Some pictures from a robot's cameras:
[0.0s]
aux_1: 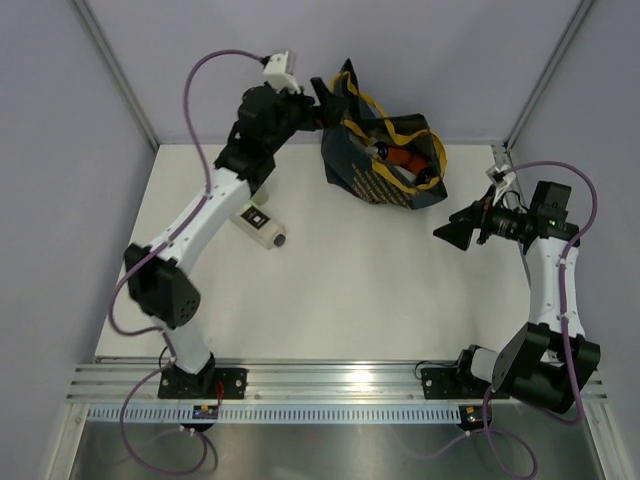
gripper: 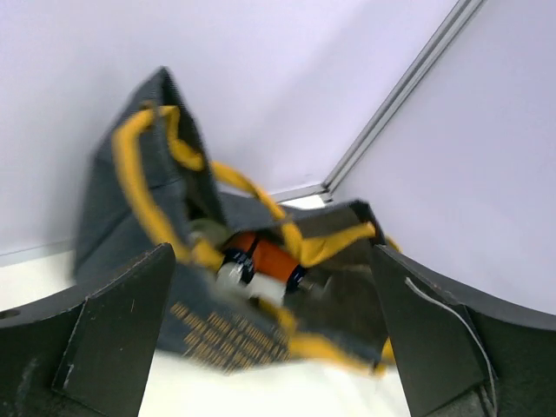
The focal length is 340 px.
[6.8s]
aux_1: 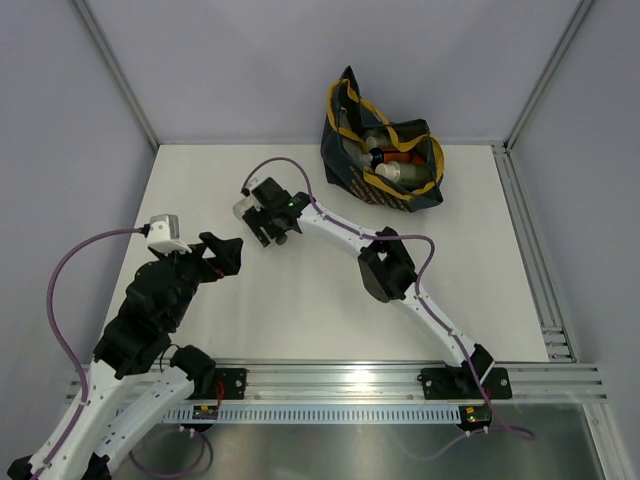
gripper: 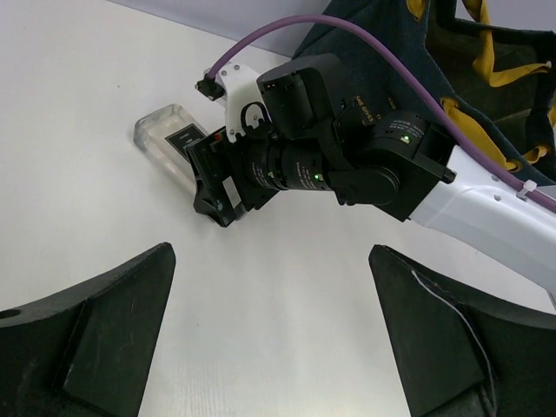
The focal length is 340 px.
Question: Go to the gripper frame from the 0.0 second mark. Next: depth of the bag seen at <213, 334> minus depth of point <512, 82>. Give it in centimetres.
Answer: -14.7 centimetres

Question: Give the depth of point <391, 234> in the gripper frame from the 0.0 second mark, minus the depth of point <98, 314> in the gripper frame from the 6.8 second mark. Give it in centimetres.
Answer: 72.1 centimetres

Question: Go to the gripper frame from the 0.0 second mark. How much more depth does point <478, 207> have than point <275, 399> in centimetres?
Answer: 15.3 centimetres

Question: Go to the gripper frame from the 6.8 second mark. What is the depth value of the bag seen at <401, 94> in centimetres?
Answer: 50.8 centimetres

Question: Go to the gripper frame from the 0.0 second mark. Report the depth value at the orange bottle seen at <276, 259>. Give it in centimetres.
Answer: 54.3 centimetres

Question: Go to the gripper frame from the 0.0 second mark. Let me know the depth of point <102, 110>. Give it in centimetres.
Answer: 38.3 centimetres

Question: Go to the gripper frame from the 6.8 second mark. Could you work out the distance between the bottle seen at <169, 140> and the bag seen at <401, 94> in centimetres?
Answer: 34.4 centimetres

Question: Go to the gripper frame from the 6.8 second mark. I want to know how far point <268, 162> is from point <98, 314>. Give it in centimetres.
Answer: 26.8 centimetres

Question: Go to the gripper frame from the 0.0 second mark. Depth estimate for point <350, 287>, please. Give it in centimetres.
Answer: 44.5 centimetres

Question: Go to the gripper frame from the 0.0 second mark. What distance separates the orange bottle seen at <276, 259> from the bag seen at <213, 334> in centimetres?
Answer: 16.4 centimetres

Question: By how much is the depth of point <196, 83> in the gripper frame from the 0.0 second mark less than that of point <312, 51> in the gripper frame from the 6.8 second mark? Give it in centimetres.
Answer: 15.6 centimetres

